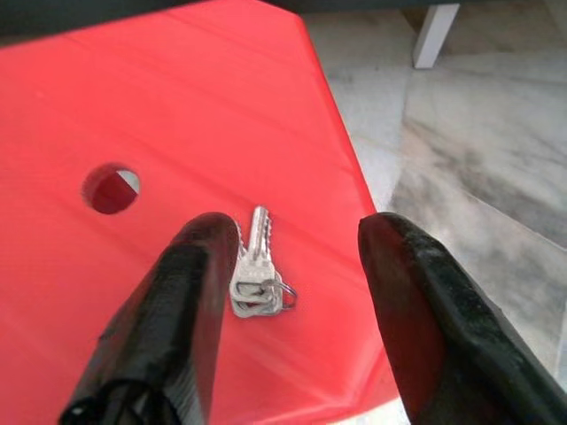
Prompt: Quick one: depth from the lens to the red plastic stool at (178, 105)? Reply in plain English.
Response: Around 20.9 centimeters.

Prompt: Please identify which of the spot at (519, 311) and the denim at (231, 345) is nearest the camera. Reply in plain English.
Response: I don't see any denim in this image.

